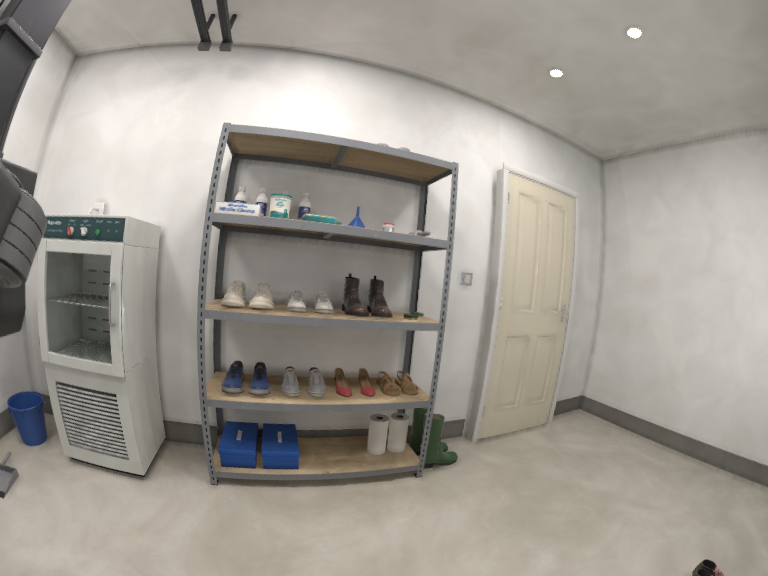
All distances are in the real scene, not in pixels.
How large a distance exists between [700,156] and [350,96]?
285.8cm

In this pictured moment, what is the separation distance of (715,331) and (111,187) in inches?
168.28

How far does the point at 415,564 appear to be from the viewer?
0.943m

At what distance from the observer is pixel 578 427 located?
224.2 centimetres

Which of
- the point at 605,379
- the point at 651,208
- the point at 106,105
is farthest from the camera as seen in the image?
the point at 605,379

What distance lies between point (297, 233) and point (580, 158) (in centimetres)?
266.9

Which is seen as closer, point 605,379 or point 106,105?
point 106,105

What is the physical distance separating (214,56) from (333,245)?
1526mm

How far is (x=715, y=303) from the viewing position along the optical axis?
56.81 inches

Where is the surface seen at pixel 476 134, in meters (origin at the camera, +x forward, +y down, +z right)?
(2.050, -1.125, 0.678)

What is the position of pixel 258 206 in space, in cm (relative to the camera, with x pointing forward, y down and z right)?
(133.8, -37.6, -57.8)

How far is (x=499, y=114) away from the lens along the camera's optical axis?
2110 mm

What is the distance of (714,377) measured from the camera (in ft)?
4.487

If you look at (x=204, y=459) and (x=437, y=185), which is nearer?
(x=204, y=459)

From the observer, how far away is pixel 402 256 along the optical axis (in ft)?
6.335

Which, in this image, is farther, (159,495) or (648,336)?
(648,336)

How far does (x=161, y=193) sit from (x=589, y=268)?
3.435m

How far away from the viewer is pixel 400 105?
1.854m

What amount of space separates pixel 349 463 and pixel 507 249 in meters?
1.709

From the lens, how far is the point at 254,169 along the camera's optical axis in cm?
161.0

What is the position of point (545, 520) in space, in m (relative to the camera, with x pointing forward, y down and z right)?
(1.163, 1.204, 0.836)

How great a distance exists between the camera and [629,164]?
7.328ft

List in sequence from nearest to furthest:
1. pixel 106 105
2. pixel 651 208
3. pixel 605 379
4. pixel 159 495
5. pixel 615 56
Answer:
pixel 159 495 → pixel 615 56 → pixel 106 105 → pixel 651 208 → pixel 605 379
